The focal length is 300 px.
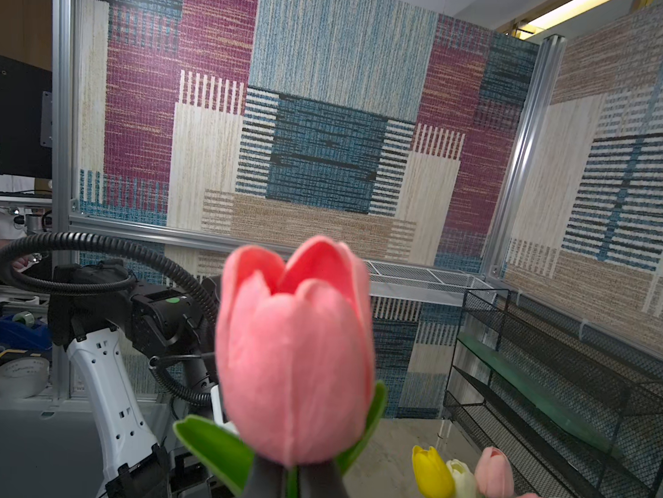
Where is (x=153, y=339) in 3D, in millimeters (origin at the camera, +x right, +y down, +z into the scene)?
(-210, 99, 334)

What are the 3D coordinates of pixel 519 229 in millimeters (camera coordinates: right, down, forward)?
(464, -46, 831)

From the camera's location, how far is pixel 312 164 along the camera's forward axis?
2.295 feet

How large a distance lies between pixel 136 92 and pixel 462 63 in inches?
28.43

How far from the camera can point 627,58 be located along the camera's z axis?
637mm

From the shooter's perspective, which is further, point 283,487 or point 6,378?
point 6,378

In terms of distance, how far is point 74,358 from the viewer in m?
0.373

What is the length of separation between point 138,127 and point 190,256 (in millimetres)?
276

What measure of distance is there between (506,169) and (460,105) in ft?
0.675

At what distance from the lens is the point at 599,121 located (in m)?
0.676

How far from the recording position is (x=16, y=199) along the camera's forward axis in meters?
0.642

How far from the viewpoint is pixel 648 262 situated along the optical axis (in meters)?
0.590

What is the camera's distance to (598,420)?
0.626 m

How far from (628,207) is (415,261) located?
394 mm

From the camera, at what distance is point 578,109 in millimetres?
719

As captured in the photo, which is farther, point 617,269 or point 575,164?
point 575,164

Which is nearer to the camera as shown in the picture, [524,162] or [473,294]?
[473,294]
